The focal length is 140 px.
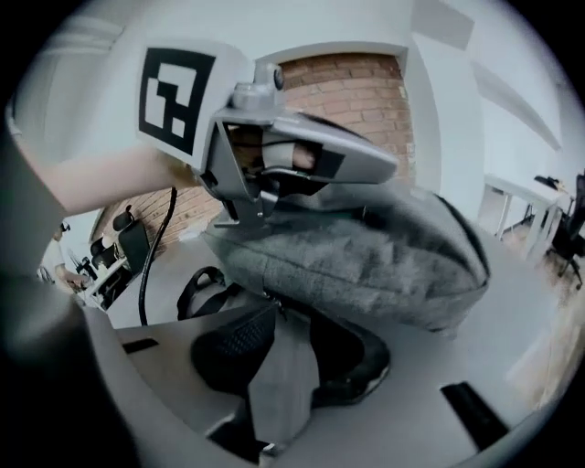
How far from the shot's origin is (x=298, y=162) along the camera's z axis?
0.320 feet

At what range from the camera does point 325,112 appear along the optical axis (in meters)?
0.515

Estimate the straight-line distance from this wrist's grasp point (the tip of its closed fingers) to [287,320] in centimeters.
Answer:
9.1

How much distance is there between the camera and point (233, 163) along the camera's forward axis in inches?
3.04

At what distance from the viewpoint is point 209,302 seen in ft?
0.608

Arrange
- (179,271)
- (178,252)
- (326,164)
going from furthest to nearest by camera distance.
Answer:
(178,252) > (179,271) > (326,164)

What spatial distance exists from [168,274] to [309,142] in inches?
20.48

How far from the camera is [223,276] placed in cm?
25.7

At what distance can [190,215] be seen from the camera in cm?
84.2

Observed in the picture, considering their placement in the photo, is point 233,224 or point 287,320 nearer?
point 233,224

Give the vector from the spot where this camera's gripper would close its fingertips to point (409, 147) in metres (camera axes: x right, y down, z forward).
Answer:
(0.626, -0.515, 0.424)

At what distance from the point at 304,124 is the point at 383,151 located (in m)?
0.070

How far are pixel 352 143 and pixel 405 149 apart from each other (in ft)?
2.658

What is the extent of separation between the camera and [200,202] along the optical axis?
0.789 meters

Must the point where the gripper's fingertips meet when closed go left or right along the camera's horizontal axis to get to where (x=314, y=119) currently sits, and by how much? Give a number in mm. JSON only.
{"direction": "right", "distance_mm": 27}

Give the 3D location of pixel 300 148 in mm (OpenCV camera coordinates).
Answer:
(5, -62, 90)

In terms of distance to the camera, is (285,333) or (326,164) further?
(285,333)

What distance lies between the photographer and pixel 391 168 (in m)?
0.098

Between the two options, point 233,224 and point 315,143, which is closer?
point 315,143

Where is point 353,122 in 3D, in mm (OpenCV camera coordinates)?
(285, -534, 523)

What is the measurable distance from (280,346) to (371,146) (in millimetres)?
225

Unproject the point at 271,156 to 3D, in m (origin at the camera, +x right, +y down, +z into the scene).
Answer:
(-0.017, -0.058, 0.095)

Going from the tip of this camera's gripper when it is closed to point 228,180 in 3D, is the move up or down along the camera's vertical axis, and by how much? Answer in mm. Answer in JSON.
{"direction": "up", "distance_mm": 91}

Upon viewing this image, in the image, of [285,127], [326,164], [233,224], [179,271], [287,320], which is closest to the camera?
[285,127]

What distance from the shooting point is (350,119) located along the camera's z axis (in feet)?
1.693

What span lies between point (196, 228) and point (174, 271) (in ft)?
1.116

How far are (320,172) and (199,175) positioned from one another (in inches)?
3.45
